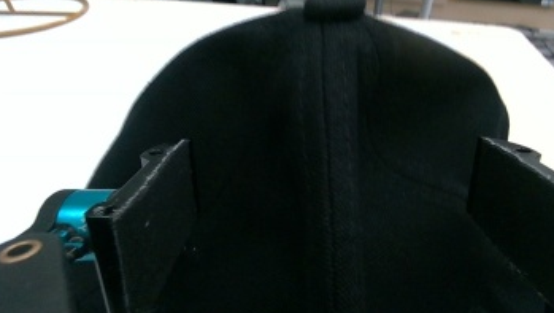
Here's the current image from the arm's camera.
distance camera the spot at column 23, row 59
329 mm.
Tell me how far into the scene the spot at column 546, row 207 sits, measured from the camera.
69 mm.
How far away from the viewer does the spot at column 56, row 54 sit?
337 mm.
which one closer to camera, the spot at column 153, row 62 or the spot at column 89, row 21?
The spot at column 153, row 62.
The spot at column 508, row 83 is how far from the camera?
310 mm.
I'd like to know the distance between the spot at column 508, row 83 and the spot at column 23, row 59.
457 mm.
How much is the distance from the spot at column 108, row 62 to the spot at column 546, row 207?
345 mm.
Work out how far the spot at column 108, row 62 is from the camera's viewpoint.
323 mm.
